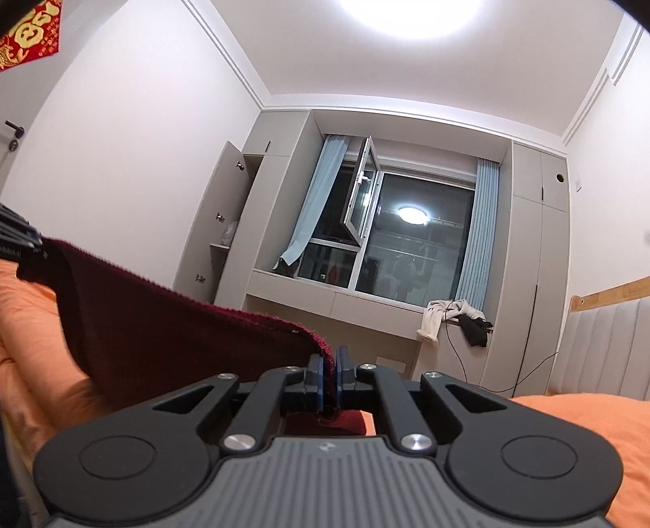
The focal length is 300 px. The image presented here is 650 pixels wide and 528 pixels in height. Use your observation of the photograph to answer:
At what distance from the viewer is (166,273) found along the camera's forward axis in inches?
86.34

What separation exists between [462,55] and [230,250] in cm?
247.8

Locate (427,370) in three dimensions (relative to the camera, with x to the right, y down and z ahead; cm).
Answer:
(66.5, 58.9, 187.7)

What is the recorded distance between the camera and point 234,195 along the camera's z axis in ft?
8.935

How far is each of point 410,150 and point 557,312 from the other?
206.7cm

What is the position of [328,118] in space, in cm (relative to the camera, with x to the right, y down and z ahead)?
(-0.1, -160.6, 266.1)

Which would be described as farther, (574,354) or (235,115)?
(235,115)

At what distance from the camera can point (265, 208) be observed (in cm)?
246.0

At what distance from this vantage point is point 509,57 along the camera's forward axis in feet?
4.686

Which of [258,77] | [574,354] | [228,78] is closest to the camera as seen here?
[574,354]

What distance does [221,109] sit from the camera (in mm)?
2220

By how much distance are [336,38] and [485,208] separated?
196.9cm

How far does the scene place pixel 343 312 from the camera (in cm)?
213.9

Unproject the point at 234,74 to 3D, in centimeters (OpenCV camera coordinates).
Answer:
(-85.9, -190.4, 219.5)

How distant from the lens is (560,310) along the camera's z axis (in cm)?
169.5

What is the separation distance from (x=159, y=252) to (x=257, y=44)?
6.606 feet

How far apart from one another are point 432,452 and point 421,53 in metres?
2.583

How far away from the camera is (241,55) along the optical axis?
212.9 cm

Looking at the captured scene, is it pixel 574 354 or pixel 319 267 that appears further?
pixel 319 267

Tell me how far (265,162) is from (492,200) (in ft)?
6.984

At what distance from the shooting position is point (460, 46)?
1545 mm

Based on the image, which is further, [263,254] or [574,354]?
[263,254]

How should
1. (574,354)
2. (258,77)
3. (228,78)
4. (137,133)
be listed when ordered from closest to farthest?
1. (574,354)
2. (137,133)
3. (228,78)
4. (258,77)
